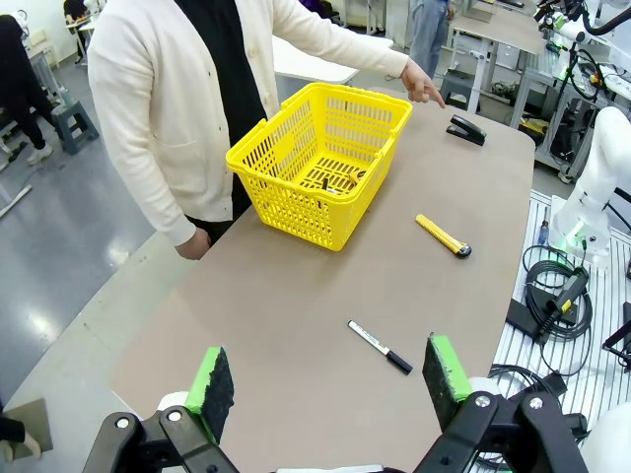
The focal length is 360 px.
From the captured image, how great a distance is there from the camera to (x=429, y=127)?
989mm

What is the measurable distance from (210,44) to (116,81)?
19.4 cm

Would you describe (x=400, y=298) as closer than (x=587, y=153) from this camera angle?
Yes

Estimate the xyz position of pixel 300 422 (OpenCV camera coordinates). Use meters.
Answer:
(-0.021, 0.285, 0.510)

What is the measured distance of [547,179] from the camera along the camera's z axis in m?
2.183

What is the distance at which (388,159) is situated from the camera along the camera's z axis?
0.753 m

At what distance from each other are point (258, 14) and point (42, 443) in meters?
1.967

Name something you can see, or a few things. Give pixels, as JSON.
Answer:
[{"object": "slim pen", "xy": [325, 182]}]

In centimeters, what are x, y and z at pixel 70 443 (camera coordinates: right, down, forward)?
(-113.5, 94.9, 118.6)

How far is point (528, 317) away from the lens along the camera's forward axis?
731 millimetres

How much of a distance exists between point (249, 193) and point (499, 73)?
384.6 centimetres

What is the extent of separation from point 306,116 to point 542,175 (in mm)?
2211

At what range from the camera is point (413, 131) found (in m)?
0.978

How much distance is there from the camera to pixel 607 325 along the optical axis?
69.8 centimetres

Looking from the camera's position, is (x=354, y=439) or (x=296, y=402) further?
(x=296, y=402)

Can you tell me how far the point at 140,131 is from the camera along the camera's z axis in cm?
58.0

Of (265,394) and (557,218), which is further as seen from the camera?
(557,218)

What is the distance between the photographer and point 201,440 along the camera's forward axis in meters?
0.087
